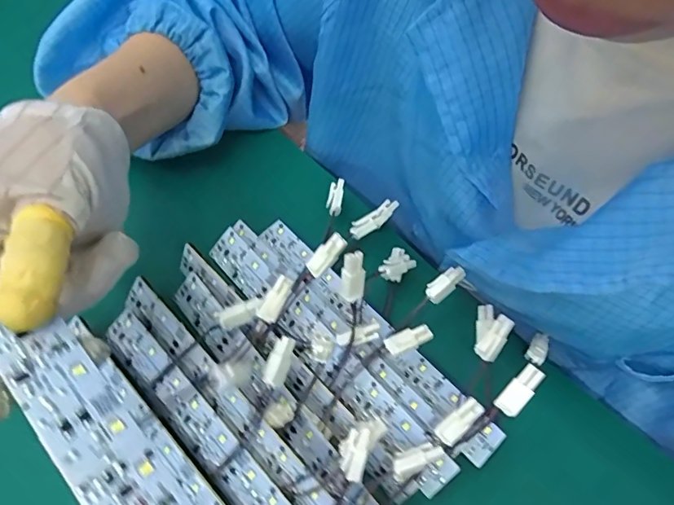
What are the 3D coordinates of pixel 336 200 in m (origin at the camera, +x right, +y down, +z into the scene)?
(-0.001, -0.036, 0.324)

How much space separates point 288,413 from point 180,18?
0.866ft

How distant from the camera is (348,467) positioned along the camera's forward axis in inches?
8.48

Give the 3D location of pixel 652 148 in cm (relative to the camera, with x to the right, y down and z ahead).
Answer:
(12.9, -4.3, 19.0)

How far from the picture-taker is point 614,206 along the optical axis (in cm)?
17.2

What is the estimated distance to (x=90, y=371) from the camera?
158 mm

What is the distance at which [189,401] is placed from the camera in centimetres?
25.2

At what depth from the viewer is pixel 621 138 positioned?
0.20m

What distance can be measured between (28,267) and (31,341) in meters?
0.03

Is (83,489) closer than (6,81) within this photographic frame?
Yes

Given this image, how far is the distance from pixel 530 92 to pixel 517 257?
0.08 m

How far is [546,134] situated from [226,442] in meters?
0.22

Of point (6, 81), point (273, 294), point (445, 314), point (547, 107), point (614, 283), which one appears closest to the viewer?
point (614, 283)

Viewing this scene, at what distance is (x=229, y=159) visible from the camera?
1.253 ft

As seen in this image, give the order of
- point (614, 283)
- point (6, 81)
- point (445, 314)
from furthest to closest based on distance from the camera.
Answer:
point (6, 81) > point (445, 314) > point (614, 283)

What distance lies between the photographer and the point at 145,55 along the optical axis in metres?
0.29

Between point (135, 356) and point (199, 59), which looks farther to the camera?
point (199, 59)

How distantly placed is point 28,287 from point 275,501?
0.15 m

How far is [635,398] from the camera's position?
0.30 meters

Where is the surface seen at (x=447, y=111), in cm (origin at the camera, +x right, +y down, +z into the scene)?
(5.2, -6.7, 22.0)

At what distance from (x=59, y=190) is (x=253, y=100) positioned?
0.21 metres

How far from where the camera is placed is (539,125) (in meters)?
0.22
